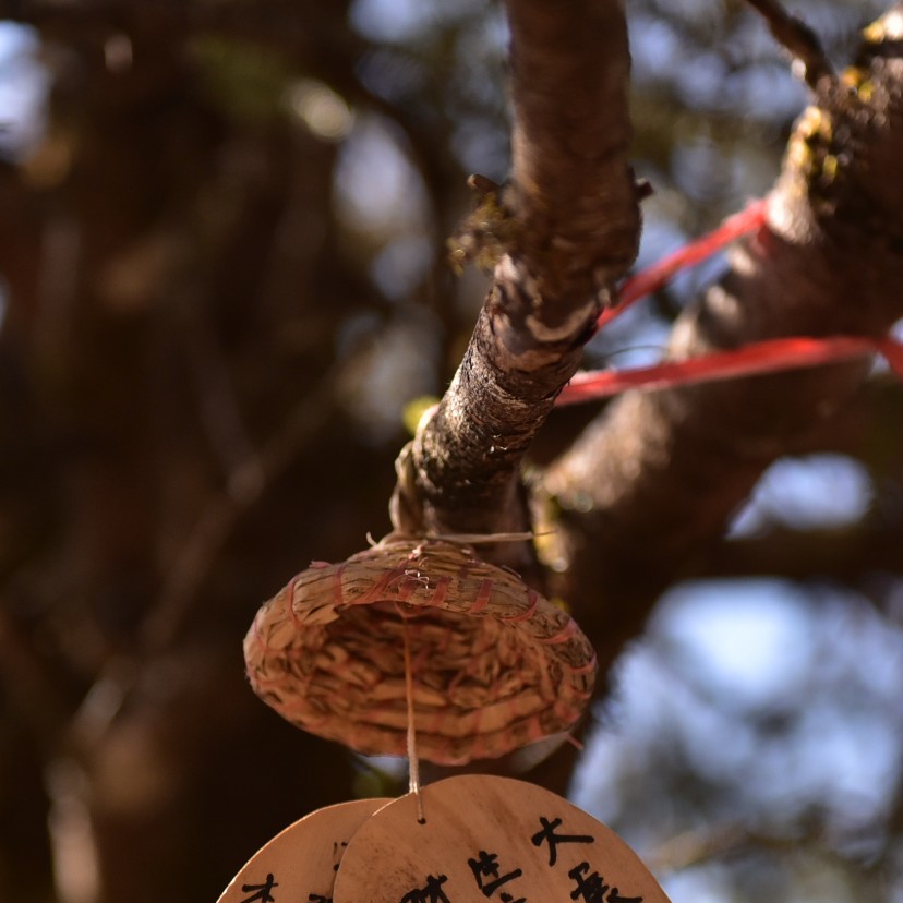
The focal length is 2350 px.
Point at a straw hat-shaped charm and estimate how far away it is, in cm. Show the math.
Location: (448, 648)
Edges: (247, 639), (591, 670)
Size in pixels = sqrt((591 - 247)**2 + (670 - 639)**2) = 345 px
Physical size ~ 7.4 cm
Depth = focal length * physical size / size in pixels = 2350 * 7.4 / 345 = 50.4 cm
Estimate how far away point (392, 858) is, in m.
0.484
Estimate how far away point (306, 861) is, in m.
0.490
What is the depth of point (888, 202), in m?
0.516
